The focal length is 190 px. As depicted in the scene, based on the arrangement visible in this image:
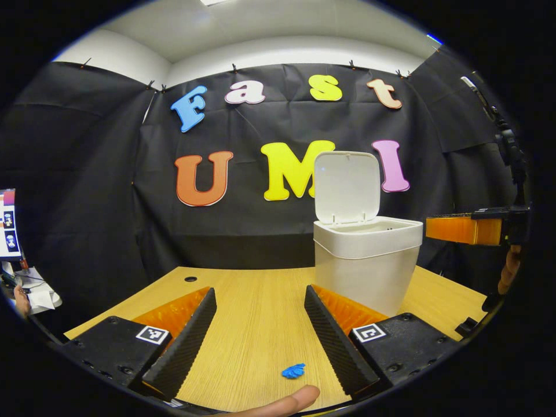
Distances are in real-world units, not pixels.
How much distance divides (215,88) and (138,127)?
1.635 feet

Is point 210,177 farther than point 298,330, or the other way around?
point 210,177

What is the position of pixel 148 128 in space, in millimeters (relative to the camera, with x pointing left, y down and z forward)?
(699, -510, 744)

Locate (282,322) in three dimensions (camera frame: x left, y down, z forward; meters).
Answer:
(-0.017, 0.306, 0.362)

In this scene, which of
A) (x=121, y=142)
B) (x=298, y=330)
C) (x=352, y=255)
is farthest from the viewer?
(x=121, y=142)

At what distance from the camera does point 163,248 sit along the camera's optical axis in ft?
2.464

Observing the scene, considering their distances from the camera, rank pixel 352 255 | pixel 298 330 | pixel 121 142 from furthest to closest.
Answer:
pixel 121 142, pixel 298 330, pixel 352 255

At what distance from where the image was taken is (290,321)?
36.7 cm

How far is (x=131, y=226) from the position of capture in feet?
2.291

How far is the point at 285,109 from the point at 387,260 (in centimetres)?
84.1

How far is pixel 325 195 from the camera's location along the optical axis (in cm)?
41.6

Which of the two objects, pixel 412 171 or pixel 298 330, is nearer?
pixel 298 330

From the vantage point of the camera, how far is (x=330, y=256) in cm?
29.2

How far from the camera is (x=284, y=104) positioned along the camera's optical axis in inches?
30.71

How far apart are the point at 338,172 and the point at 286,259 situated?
0.480 m

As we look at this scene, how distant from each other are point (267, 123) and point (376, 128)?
554 mm

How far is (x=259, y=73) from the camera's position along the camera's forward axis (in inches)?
30.76

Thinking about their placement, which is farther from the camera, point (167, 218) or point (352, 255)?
point (167, 218)

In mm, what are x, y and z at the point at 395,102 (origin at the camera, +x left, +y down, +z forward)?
(-675, -671, 709)

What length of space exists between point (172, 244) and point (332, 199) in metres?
0.734

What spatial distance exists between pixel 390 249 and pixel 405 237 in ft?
0.122

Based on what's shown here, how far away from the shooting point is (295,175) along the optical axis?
2.525 ft

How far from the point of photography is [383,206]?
737mm
